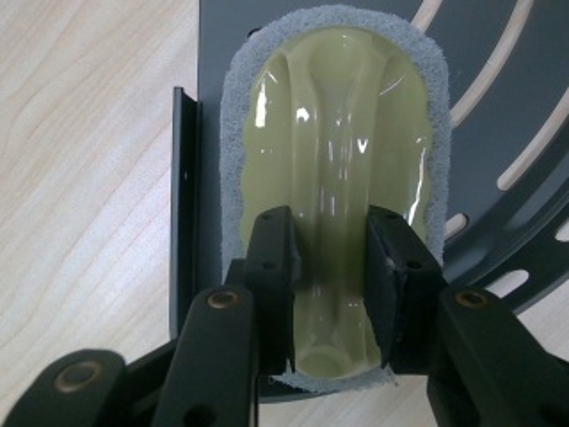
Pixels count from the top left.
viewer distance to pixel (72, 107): 17.7 cm
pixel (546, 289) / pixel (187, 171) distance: 15.4 cm
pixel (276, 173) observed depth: 11.0 cm
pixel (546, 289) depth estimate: 15.2 cm
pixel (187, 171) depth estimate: 16.3 cm
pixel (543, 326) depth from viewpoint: 19.6 cm
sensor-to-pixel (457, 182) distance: 18.4 cm
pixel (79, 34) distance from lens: 17.2 cm
